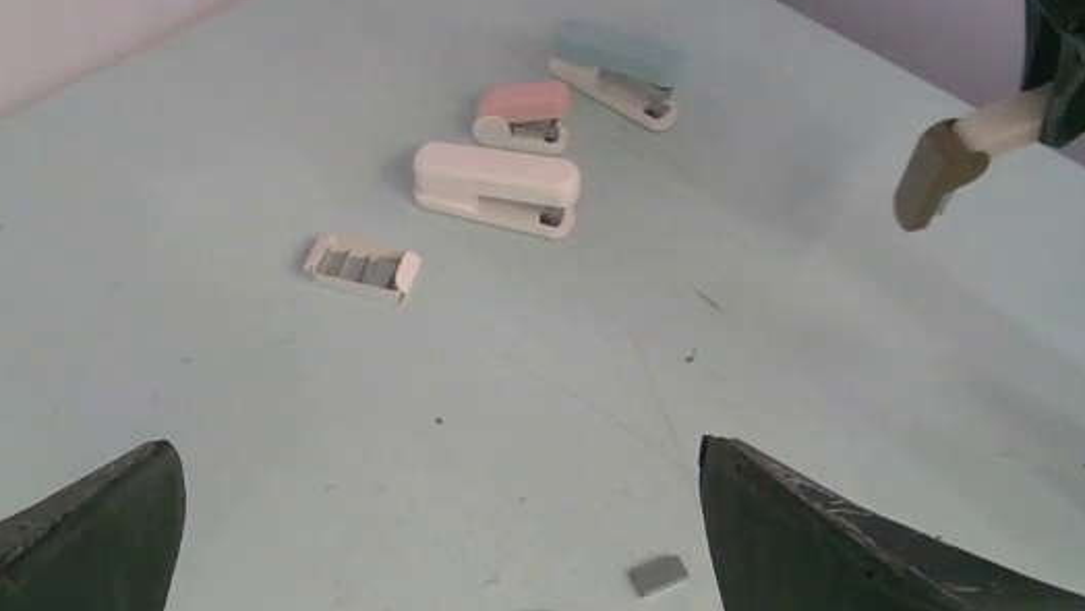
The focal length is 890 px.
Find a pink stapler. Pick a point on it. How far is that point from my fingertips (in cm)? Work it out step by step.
Where the fingertips would meet: at (440, 457), depth ≈ 14.9 cm
Pink stapler: at (520, 110), depth ≈ 60.2 cm
Ahead = object depth − fingertip depth = 60.2 − 14.9 = 45.3 cm
Right of the fingertips ≈ 5.0 cm
Down from the fingertips ≈ -18.0 cm
Total distance = √(ahead² + right² + down²) = √(45.3² + 5.0² + (-18.0)²) = 49.0 cm
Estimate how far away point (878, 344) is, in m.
0.547
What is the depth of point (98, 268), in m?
0.540
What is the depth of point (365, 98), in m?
0.644
